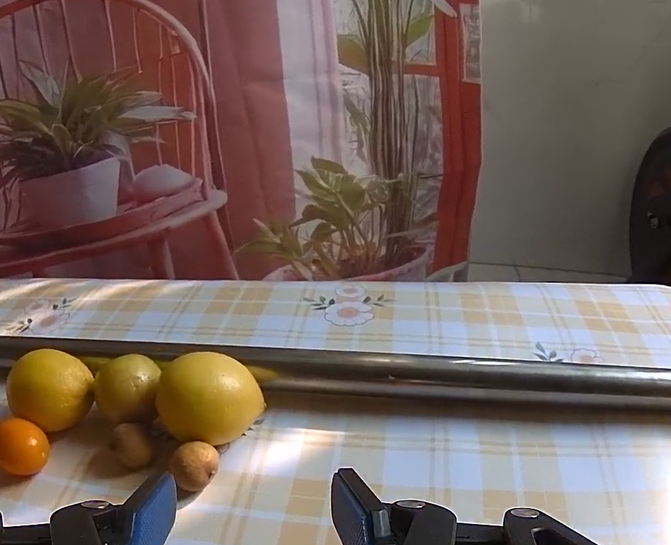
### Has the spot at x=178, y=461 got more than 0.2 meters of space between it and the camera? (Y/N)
Y.

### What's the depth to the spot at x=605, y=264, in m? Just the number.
1.350

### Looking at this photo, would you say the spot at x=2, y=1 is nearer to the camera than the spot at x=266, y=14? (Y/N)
Y.

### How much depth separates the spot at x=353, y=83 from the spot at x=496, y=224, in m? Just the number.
0.585

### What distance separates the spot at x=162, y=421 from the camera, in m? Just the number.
0.276

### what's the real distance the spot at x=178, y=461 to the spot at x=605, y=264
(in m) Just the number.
1.397

